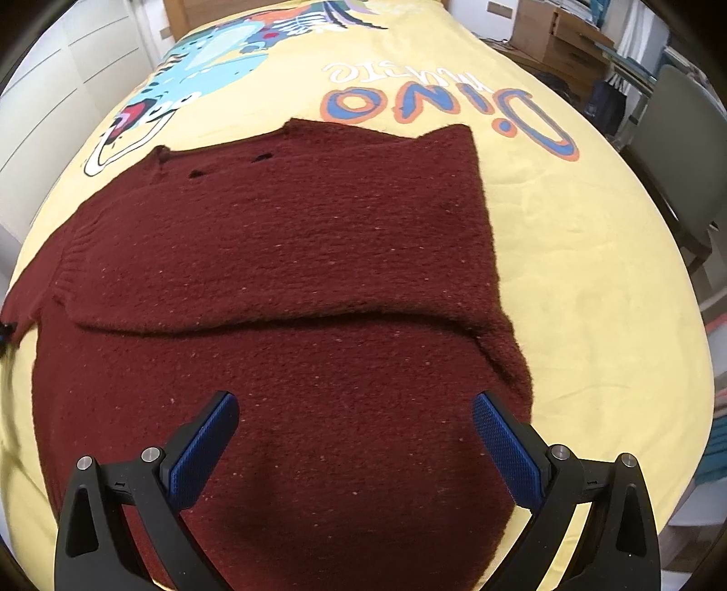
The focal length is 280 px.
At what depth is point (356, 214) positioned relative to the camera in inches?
7.46

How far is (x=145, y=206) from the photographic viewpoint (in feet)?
0.712

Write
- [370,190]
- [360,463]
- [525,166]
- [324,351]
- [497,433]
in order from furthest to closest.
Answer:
[525,166] → [370,190] → [324,351] → [360,463] → [497,433]

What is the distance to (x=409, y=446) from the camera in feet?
0.468

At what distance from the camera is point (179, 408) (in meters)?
0.150

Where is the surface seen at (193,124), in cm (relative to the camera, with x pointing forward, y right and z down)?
(29.7, -24.9, -27.8)

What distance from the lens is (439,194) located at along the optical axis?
0.186 metres

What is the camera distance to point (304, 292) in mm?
172

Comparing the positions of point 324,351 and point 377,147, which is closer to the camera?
point 324,351

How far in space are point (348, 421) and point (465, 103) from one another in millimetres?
394

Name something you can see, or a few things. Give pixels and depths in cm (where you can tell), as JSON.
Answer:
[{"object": "yellow dinosaur-print sheet", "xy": [590, 255], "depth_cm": 19.0}, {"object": "chair", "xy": [677, 149]}]

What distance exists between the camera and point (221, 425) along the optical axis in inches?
3.67

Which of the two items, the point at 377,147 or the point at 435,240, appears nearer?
the point at 435,240

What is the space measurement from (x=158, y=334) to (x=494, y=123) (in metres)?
0.413

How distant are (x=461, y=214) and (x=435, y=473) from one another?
0.167 metres

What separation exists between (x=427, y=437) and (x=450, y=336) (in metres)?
0.062

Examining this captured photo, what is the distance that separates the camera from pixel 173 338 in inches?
6.71

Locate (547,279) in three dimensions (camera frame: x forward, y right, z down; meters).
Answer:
(0.182, 0.147, -0.024)
